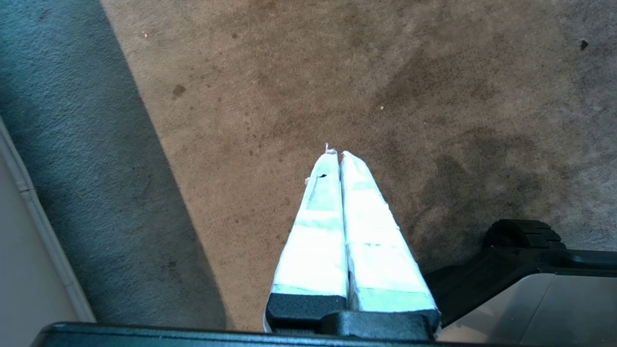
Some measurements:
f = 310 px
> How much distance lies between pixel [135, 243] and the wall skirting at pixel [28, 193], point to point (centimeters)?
Approximately 20.9 centimeters.
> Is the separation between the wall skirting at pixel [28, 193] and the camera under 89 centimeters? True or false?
True.
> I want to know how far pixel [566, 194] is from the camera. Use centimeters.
Roughly 56.9 centimeters from the viewpoint.
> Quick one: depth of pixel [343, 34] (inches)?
21.3 inches.
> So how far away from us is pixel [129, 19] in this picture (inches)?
The camera is 21.6 inches from pixel [129, 19].
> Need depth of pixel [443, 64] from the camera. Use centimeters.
About 54.3 centimeters.
